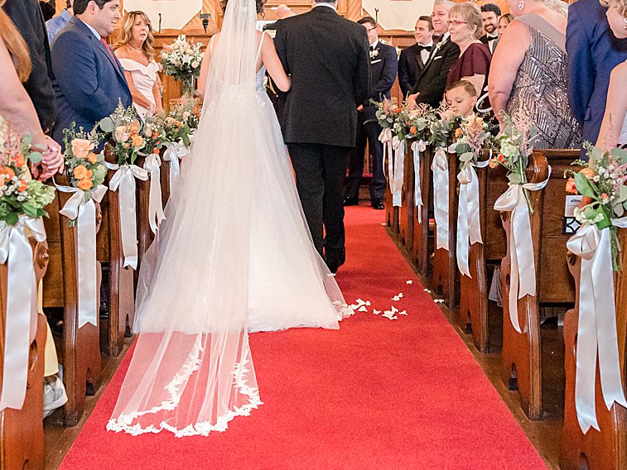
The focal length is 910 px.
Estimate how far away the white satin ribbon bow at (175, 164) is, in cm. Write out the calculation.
Edges: (185, 145), (170, 196)
Actual size ≈ 34.4 cm
Size in pixels = √((185 - 170)² + (196 - 145)²) = 53 px
Distance from the camera = focal length · actual size / size in pixels = 910 · 34.4 / 53 = 590.6 cm
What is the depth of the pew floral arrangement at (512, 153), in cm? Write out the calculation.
Edges: (521, 112), (509, 184)
Actual size ≈ 27.7 cm
Size in pixels = √((521 - 509)² + (184 - 112)²) = 73 px
Distance from the camera = focal length · actual size / size in pixels = 910 · 27.7 / 73 = 345.3 cm
